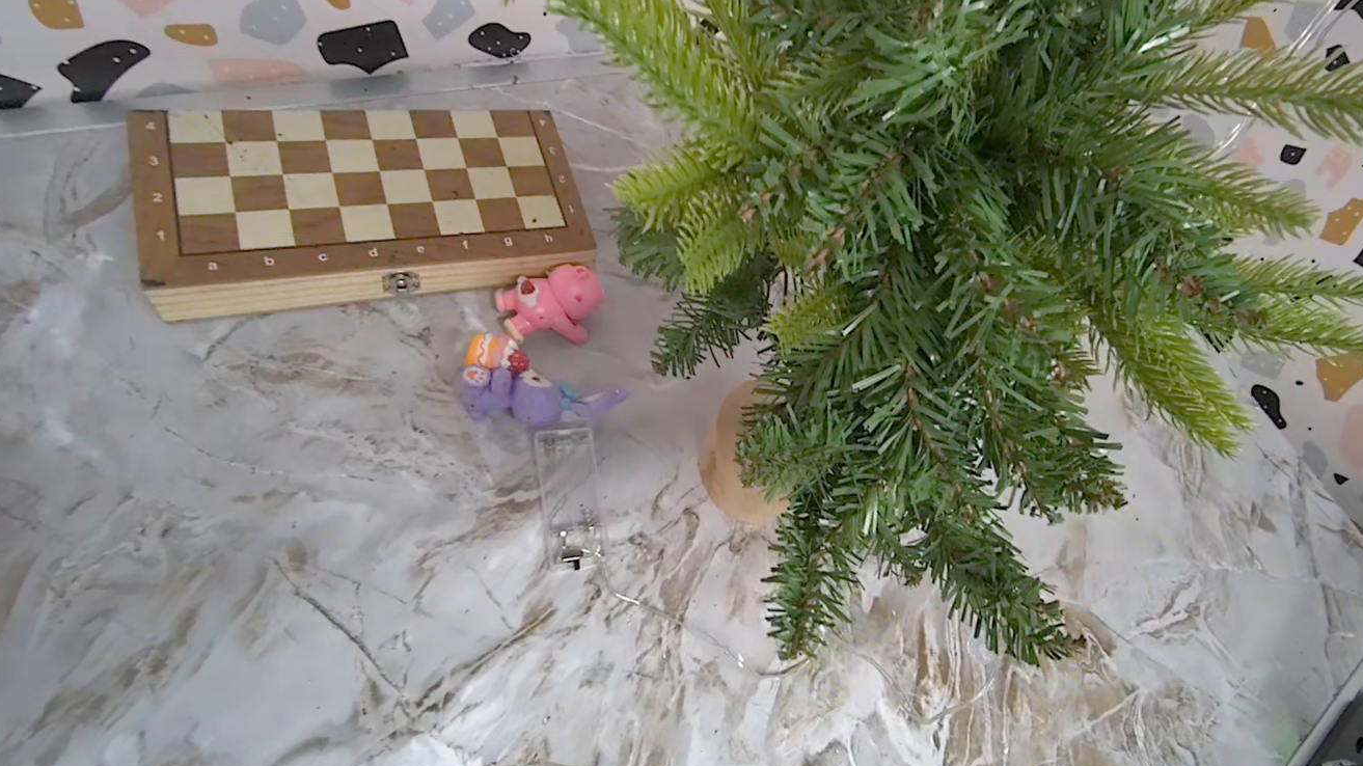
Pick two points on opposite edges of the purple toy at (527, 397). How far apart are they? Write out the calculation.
Real span ≈ 8.4 cm
Edge pixels: (457, 385), (608, 413)
Span in pixels = sqrt((608 - 457)^2 + (413 - 385)^2) = 154 px
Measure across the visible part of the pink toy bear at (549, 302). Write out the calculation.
Real span ≈ 6.4 cm
Edge pixels: (496, 300), (599, 305)
Span in pixels = sqrt((599 - 496)^2 + (305 - 300)^2) = 103 px
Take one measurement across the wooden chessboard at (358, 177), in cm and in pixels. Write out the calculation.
Real span ≈ 12.1 cm
Edge pixels: (352, 111), (371, 297)
Span in pixels = sqrt((371 - 352)^2 + (297 - 111)^2) = 187 px
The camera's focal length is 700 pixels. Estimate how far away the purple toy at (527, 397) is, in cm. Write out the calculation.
Depth = focal length * real span / span in pixels = 700 * 8.4 / 154 = 38.2 cm
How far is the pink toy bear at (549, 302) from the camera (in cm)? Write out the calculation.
Depth = focal length * real span / span in pixels = 700 * 6.4 / 103 = 43.5 cm
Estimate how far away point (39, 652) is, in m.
0.31
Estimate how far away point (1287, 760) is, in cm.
51.0
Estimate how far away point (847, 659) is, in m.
0.43
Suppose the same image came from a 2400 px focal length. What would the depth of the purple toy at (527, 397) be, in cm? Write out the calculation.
Depth = focal length * real span / span in pixels = 2400 * 8.4 / 154 = 130.9 cm
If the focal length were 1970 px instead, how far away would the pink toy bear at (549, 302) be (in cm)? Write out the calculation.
Depth = focal length * real span / span in pixels = 1970 * 6.4 / 103 = 122.4 cm
